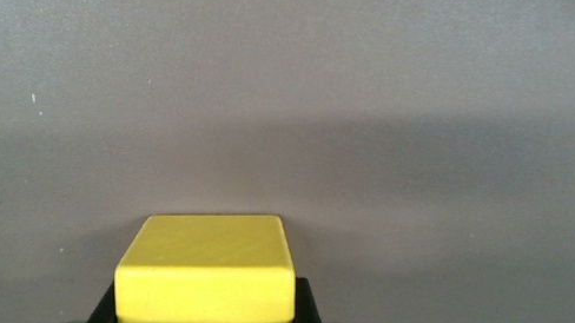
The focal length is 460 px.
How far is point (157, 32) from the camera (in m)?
0.16
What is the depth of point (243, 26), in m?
0.16
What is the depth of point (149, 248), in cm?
14.0
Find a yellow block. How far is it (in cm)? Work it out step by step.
Location: (203, 282)
Edge pixels: (118, 317), (292, 317)
Size in pixels = 292 - 118 = 174 px
Actual size ~ 4.8 cm
Distance = focal length * actual size / size in pixels = 460 * 4.8 / 174 = 12.7 cm
